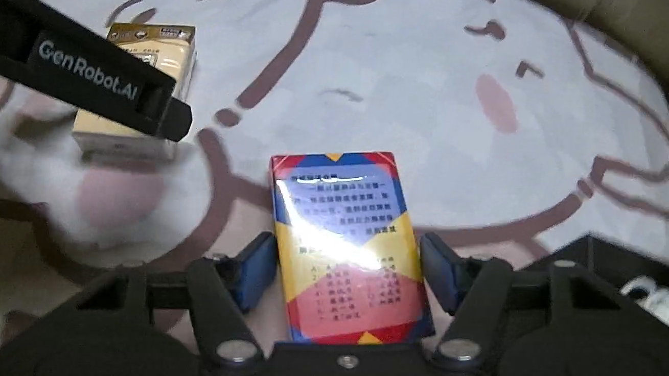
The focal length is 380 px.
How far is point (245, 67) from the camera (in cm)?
21.6
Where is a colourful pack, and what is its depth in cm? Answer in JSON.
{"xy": [347, 248], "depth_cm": 12.7}
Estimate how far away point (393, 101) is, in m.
0.222
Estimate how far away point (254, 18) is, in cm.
23.9
